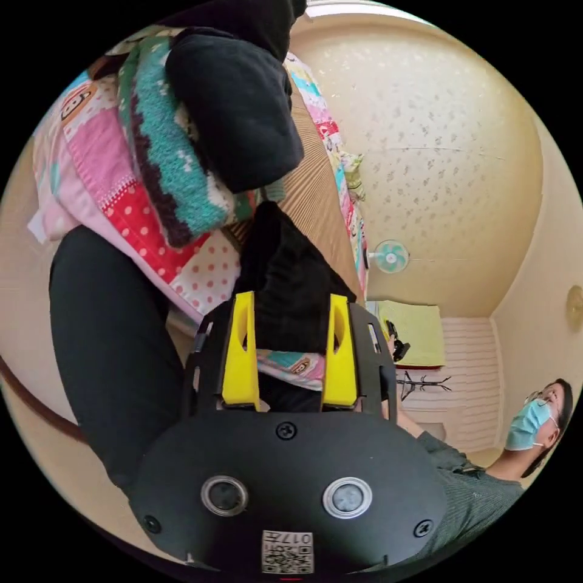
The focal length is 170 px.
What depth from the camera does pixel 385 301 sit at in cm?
257.6

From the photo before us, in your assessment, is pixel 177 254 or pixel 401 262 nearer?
pixel 177 254

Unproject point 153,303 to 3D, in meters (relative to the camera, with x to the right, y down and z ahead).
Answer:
(-0.184, 0.009, 0.178)

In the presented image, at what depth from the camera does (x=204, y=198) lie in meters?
0.13

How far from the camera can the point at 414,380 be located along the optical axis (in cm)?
202.5

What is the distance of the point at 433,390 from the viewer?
1.81 m

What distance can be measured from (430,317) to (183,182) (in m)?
3.14

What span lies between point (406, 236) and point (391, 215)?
34.0 centimetres

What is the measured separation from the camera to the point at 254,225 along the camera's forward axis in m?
0.27

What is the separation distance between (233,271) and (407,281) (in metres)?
2.60

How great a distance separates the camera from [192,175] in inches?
4.55

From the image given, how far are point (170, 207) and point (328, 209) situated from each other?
727 millimetres

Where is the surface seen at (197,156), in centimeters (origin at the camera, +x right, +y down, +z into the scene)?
(-9.0, -12.9, 11.1)

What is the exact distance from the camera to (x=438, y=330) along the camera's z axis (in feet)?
6.85

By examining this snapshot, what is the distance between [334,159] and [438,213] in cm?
136.0

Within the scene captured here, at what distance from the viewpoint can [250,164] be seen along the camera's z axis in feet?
0.41

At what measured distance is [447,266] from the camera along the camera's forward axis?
1.73 metres

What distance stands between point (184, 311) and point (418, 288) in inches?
111.59

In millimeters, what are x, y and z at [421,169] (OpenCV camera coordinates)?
(1237, -1237, 1098)

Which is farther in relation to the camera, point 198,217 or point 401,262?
point 401,262

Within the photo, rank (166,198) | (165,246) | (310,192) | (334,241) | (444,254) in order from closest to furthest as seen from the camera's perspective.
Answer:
1. (166,198)
2. (165,246)
3. (310,192)
4. (334,241)
5. (444,254)

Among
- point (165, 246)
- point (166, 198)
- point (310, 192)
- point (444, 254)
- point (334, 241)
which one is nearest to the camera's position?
point (166, 198)

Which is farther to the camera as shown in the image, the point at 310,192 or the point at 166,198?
the point at 310,192
